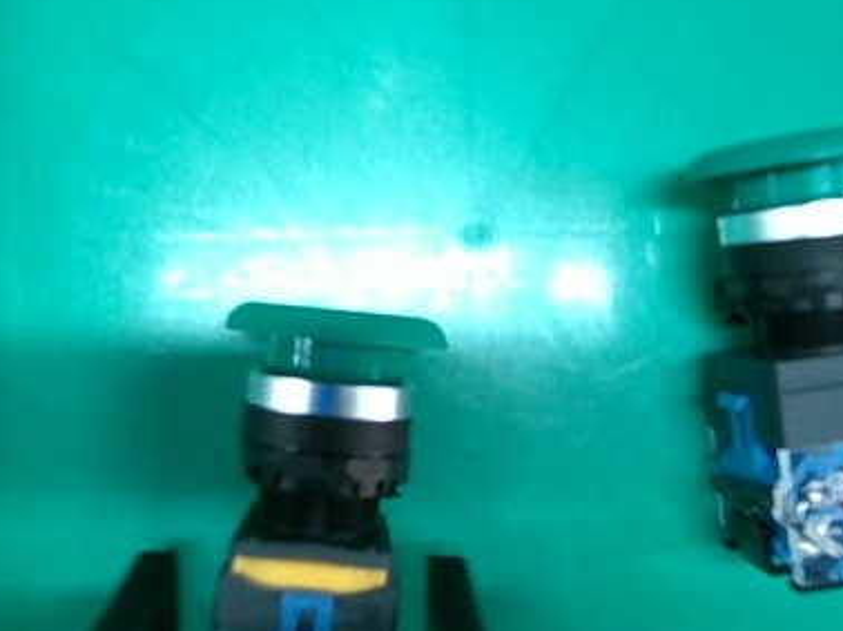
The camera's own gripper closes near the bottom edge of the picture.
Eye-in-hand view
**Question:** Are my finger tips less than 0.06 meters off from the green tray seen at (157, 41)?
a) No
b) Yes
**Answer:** a

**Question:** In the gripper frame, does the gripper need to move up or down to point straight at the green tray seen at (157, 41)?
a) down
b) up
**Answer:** b

